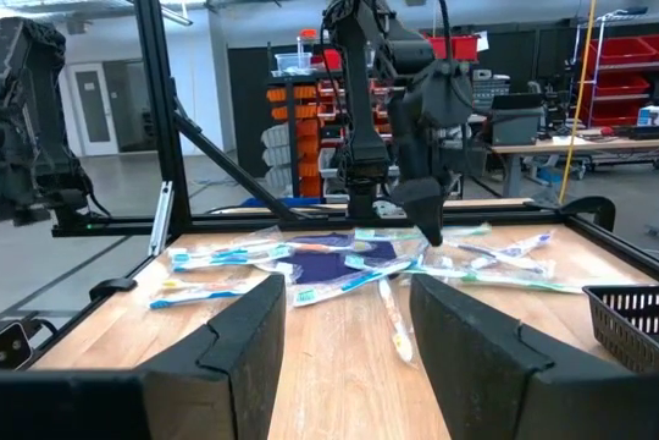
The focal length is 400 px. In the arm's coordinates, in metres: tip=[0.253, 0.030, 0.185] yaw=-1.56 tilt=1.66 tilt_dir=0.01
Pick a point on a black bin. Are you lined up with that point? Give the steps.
Black bin: pixel (643, 315)
Where the gripper would land if lowered vertically: below the image
Gap right in the image: about 0.307 m
Gap up in the image: about 0.246 m
Image right, in the arm's axes = (cos(yaw), sin(yaw)) = (cos(-1.56), sin(-1.56)) = (0.011, -1.000)
Image up, in the arm's axes = (-sin(yaw), cos(yaw)) = (1.000, 0.011)
Move = gap right * image right + gap up * image up = 0.307 * (0.011, -1.000) + 0.246 * (1.000, 0.011) = (0.249, -0.304) m
New position = tip + move = (0.253, 0.030) + (0.249, -0.304) = (0.502, -0.274) m
Distance to move = sqrt(0.249^2 + (-0.304)^2) = 0.393 m
Lined up (within 0.02 m)? 0.393 >= 0.02, so no
